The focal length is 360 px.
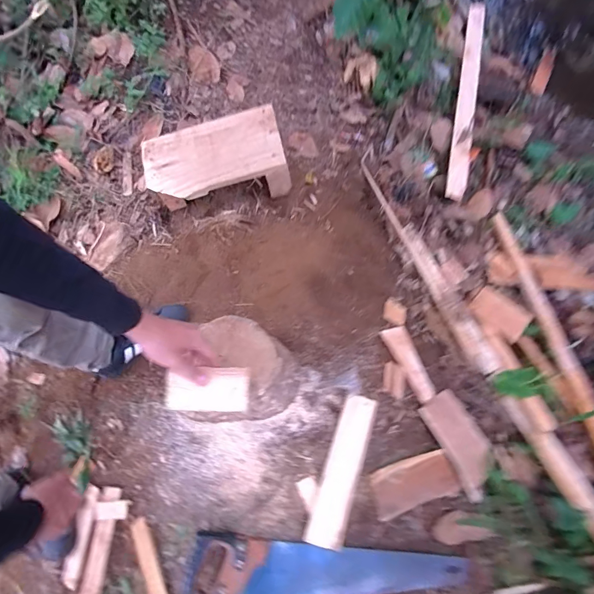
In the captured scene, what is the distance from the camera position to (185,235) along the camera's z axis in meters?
1.045

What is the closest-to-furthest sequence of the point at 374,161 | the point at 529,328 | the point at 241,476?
the point at 241,476 < the point at 529,328 < the point at 374,161

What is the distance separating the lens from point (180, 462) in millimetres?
791

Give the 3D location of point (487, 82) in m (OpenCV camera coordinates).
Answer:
(0.779, -0.879, 1.488)

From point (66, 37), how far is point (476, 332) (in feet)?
5.550

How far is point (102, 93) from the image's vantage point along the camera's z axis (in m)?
1.259

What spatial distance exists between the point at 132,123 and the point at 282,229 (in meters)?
0.677

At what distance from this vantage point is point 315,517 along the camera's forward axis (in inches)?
27.11

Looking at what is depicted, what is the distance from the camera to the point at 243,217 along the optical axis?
1012 millimetres

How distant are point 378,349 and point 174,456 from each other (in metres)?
0.520

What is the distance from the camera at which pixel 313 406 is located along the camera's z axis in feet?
2.600

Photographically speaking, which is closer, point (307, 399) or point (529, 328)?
point (307, 399)

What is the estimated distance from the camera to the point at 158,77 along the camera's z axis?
3.961 feet

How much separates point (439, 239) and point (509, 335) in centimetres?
34.6

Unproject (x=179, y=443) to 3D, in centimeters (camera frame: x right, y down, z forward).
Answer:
(-26.1, 32.4, 80.6)

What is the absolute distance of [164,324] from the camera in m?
0.512

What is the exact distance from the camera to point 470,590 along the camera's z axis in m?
0.665

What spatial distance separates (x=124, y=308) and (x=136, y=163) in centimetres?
88.7

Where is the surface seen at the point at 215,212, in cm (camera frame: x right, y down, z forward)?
(-23.0, -23.9, 103.2)

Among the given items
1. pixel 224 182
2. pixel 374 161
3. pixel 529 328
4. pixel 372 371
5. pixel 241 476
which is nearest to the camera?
pixel 241 476

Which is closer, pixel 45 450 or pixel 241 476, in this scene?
pixel 241 476

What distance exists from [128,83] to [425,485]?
146.5 centimetres

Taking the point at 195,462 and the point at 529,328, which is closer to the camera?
the point at 195,462
